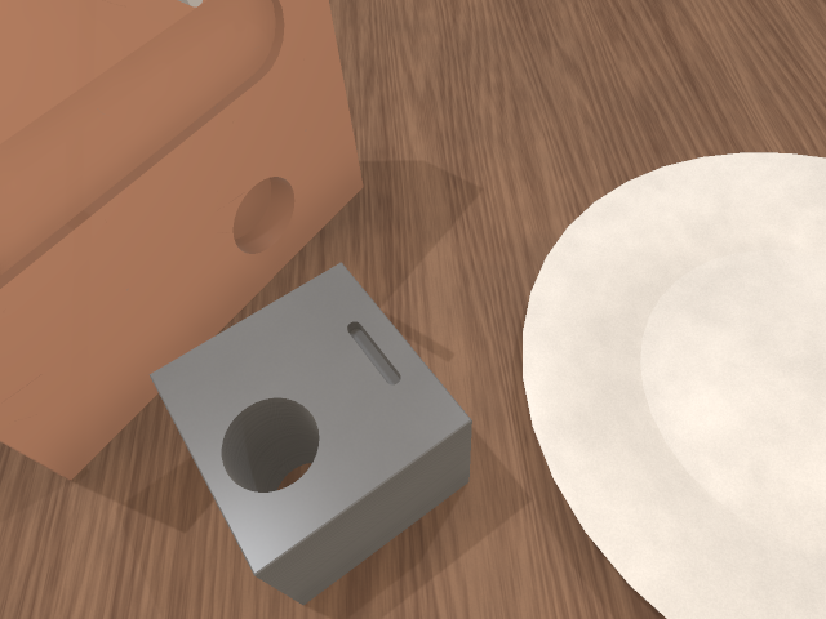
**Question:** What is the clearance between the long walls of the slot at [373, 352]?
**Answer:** 0.6 centimeters

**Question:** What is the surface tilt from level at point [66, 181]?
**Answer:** 90°

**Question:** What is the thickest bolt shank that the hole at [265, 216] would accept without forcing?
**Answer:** 4.1 centimeters

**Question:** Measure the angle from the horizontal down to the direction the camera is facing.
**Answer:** 57°

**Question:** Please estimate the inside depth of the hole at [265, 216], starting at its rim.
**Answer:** 1.6 centimeters

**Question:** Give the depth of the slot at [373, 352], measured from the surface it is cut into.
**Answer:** 0.5 centimeters

